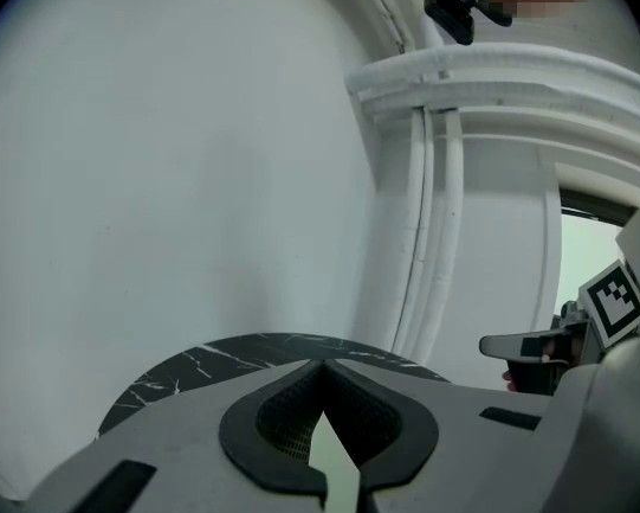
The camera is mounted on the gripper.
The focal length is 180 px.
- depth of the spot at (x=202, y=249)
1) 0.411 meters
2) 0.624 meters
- 1)
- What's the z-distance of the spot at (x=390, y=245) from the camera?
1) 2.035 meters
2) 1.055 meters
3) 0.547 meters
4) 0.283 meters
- 2)
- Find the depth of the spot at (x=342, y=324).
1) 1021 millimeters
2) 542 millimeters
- 1)
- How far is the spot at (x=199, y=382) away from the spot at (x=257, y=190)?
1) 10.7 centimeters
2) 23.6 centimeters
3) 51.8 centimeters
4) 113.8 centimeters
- 3)
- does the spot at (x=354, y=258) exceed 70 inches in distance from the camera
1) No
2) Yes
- 1)
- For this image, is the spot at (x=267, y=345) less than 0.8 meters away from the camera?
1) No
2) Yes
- 2)
